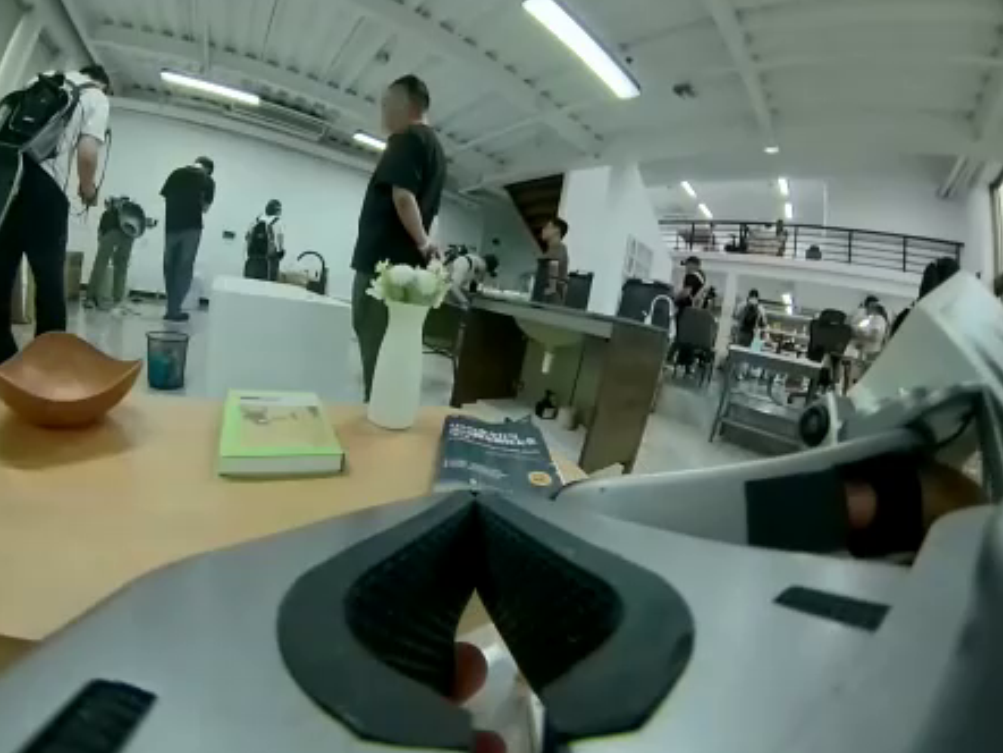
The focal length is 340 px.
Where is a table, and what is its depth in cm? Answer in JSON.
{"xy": [618, 379], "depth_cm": 109.9}
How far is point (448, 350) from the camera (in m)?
2.31
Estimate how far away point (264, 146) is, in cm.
390.9
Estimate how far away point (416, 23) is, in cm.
209.7
